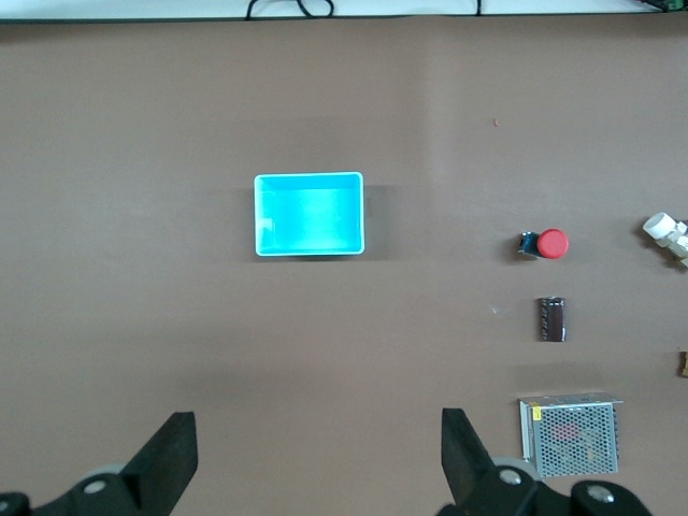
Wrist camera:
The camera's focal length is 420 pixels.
Query: Please give distance of point 300,144 from point 522,189. (Unit: mm)
Result: 333
Query: How far off is point 608,417 from whoever took this picture? (Unit: mm)
Result: 577
Query: What's the z-distance of point 468,433 from the camera? (Unit: mm)
Result: 129
Query: What's the camera's distance to point 300,144? (Unit: mm)
Result: 619
Query: Could you check if point 86,247 is closer to the camera than 1000 millimeters?
Result: Yep.
Query: Distance between point 86,247 and point 616,131 please
(Unit: mm)
Result: 808
